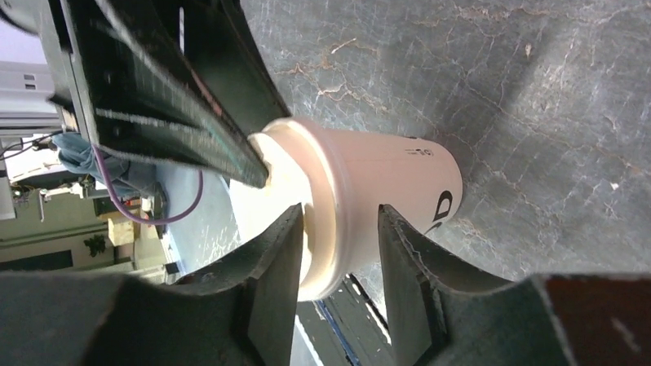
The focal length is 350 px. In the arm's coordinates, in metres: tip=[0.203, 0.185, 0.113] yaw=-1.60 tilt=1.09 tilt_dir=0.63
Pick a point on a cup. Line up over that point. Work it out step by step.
Cup: pixel (342, 172)
Spot straight below the gripper: (340, 211)
Offset right in the image ≈ 0.001 m
Offset up in the image ≈ 0.017 m
Image right, in the arm's axes = (cos(yaw), sin(yaw)) = (cos(-1.60), sin(-1.60)) = (-0.029, -1.000)
Image up, in the arm's axes = (-sin(yaw), cos(yaw)) = (1.000, -0.029)
Move = offset right · image right + offset up · image up = 0.001 · (-0.029, -1.000) + 0.017 · (1.000, -0.029) = (0.017, -0.001) m
New position = tip + move = (0.203, 0.185) + (0.017, -0.001) = (0.220, 0.184) m
Length of the move = √(0.017² + (-0.001)²) = 0.017 m
Lined up already (within 0.02 m)? 0.017 < 0.02, so yes
